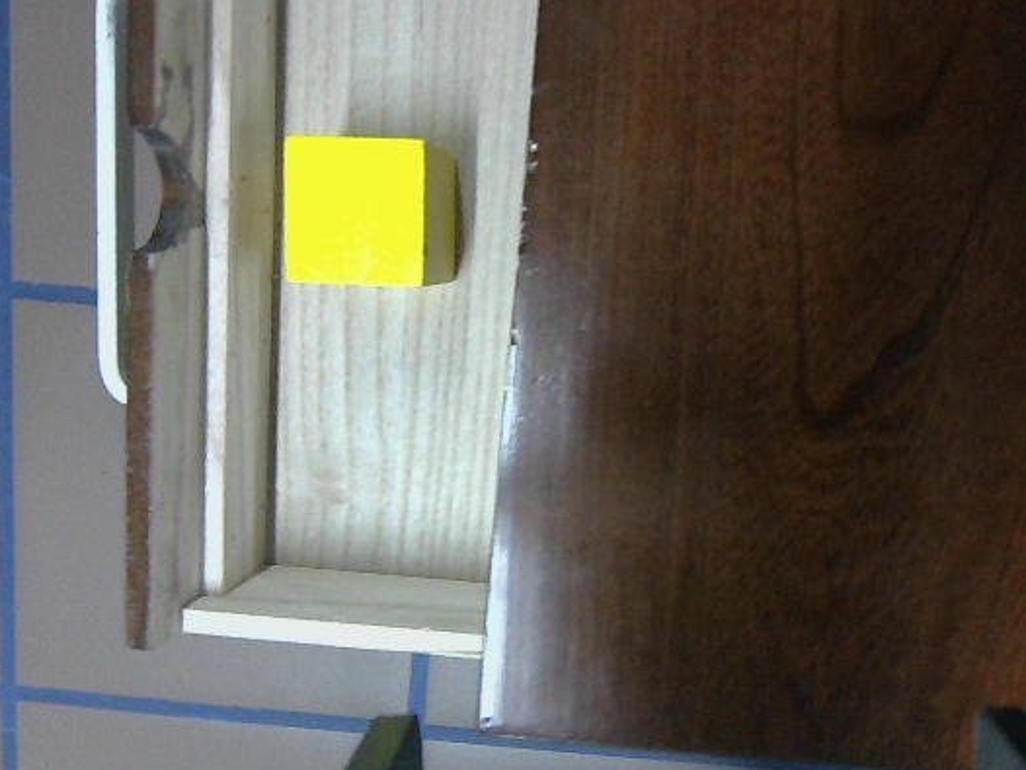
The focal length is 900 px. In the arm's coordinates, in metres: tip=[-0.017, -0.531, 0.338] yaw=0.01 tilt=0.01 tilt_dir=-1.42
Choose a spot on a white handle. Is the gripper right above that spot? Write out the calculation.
White handle: pixel (116, 232)
Spot straight below the gripper: (662, 536)
Error right in the image ≈ -0.199 m
Error up in the image ≈ 0.105 m
Image right, in the arm's axes = (cos(yaw), sin(yaw)) = (cos(0.01), sin(0.01)) = (1.000, 0.010)
Image up, in the arm's axes = (-sin(yaw), cos(yaw)) = (-0.010, 1.000)
Move = error right * image right + error up * image up = -0.199 * (1.000, 0.010) + 0.105 * (-0.010, 1.000) = (-0.200, 0.103) m
New position = tip + move = (-0.017, -0.531) + (-0.200, 0.103) = (-0.217, -0.428) m
Length of the move = sqrt((-0.200)^2 + 0.103^2) = 0.225 m
Lined up (within 0.02 m)? 0.225 >= 0.02, so no
